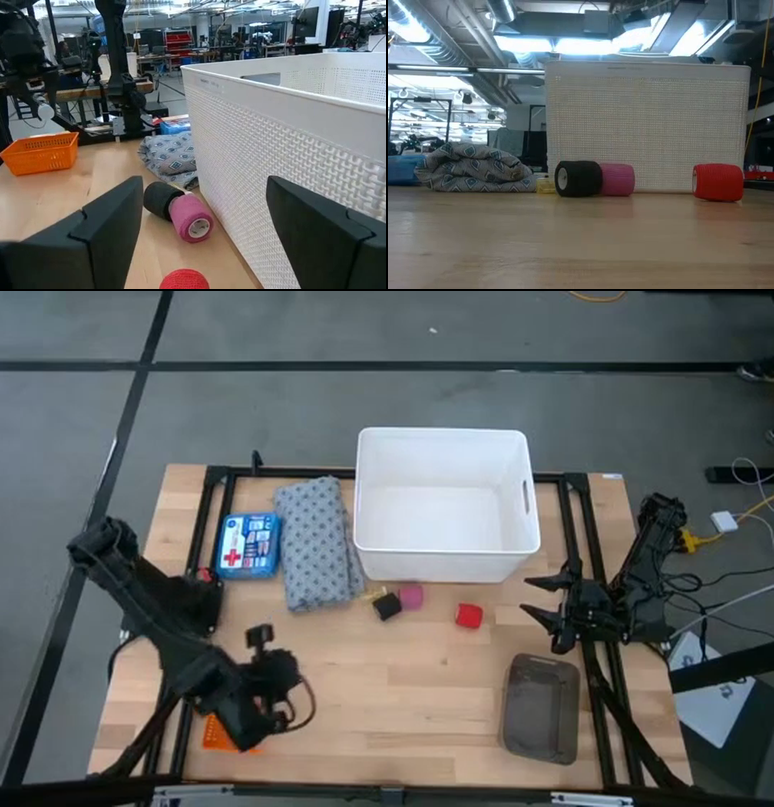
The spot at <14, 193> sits 0.50 m from the camera.
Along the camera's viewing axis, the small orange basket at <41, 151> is 0.57 m out.
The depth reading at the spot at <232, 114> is 0.25 m.
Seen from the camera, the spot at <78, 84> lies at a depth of 1.97 m.
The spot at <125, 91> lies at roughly 0.72 m from the camera.
